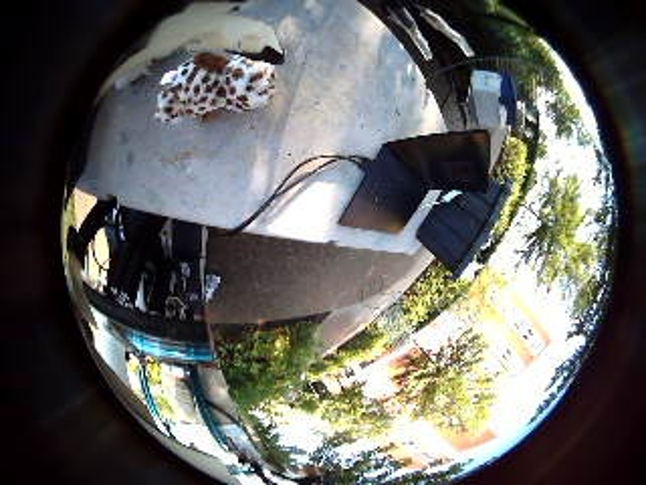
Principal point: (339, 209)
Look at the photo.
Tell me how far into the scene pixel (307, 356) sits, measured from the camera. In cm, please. Roughly 148.8 cm.
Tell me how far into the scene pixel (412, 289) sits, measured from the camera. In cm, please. Roughly 391.6 cm.
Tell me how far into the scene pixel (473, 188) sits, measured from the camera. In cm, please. Roughly 39.8 cm.
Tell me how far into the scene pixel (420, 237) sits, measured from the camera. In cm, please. Roughly 71.9 cm.
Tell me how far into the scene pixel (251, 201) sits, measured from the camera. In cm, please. Roughly 27.8 cm.
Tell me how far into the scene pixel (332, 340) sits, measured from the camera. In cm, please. Roughly 335.0 cm.
